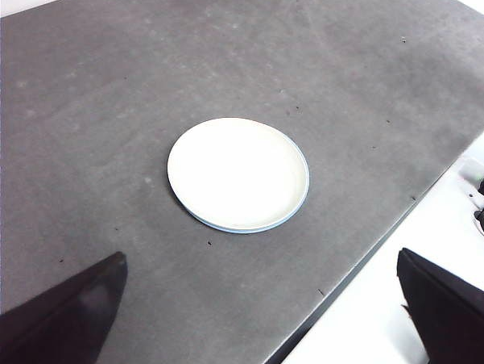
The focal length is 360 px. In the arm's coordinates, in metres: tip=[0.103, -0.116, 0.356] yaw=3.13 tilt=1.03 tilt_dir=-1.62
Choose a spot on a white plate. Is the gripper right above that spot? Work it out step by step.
White plate: pixel (237, 174)
Where the gripper would land: below the image
Gap right in the image ≈ -0.017 m
Gap up in the image ≈ 0.291 m
Image right, in the arm's axes = (cos(yaw), sin(yaw)) = (cos(3.13), sin(3.13)) = (-1.000, 0.012)
Image up, in the arm's axes = (-sin(yaw), cos(yaw)) = (-0.012, -1.000)
Move = gap right × image right + gap up × image up = -0.017 × (-1.000, 0.012) + 0.291 × (-0.012, -1.000) = (0.014, -0.291) m
Goal = tip + move = (0.103, -0.116) + (0.014, -0.291) = (0.117, -0.407) m
Length of the move = √(0.014² + (-0.291)²) = 0.291 m
Lined up (within 0.02 m)? 0.291 ≥ 0.02, so no
